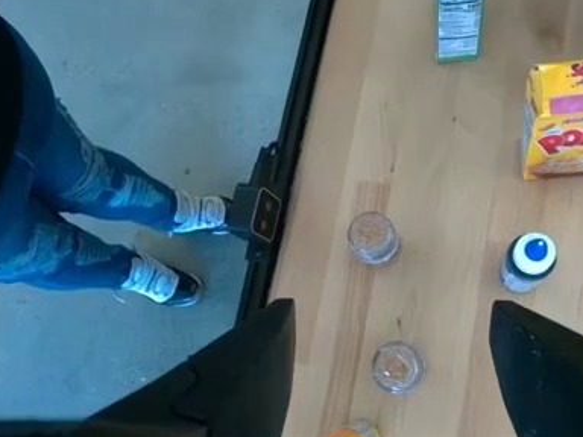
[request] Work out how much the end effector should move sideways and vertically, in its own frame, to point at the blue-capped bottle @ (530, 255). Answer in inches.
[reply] You'd move 4.3 inches right and 2.8 inches down.
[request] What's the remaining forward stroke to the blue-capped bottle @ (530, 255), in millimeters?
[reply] 212 millimeters in the pointing direction.
